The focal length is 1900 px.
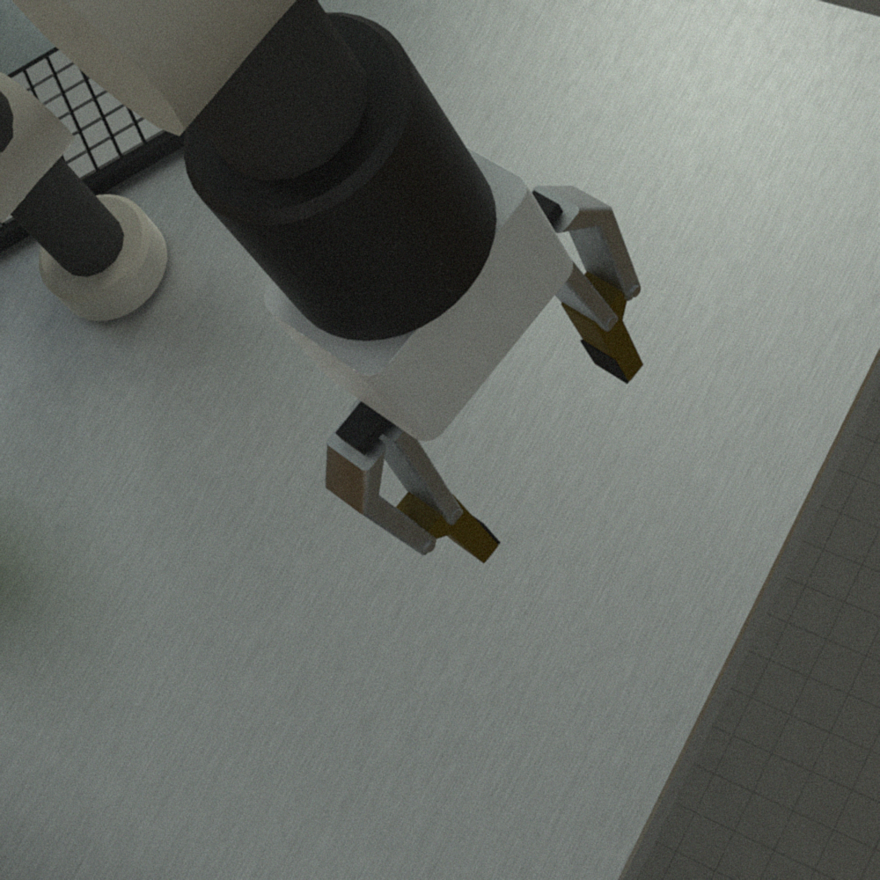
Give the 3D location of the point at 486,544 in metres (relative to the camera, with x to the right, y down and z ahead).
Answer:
(0.018, 0.040, 0.720)

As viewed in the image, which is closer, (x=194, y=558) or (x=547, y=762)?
(x=547, y=762)

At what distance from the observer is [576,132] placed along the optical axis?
1.22m

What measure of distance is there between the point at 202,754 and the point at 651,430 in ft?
1.08

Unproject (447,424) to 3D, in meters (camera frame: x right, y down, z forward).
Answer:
(0.002, -0.005, 0.624)

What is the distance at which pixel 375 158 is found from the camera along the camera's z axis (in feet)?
1.72

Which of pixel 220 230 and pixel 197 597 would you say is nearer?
pixel 197 597

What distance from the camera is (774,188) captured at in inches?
45.86

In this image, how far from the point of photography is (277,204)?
0.53m

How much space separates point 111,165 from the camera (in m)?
1.30

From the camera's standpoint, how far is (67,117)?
132.9 centimetres

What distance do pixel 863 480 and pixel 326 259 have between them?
5.172 feet

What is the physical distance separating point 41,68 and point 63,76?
0.83 inches

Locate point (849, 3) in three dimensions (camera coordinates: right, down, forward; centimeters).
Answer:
(35.9, -38.3, 166.4)

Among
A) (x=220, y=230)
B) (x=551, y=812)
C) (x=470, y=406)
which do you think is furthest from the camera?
(x=220, y=230)

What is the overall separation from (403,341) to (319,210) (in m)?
0.07

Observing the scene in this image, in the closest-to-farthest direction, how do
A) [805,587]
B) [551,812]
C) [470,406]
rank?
[551,812] < [470,406] < [805,587]

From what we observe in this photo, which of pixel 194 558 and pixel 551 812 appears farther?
pixel 194 558

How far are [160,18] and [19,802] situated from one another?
0.79 metres

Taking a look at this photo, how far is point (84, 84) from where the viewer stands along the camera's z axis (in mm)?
1336

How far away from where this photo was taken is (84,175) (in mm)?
1305

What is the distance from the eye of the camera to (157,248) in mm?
1260

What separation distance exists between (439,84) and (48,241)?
0.917 ft
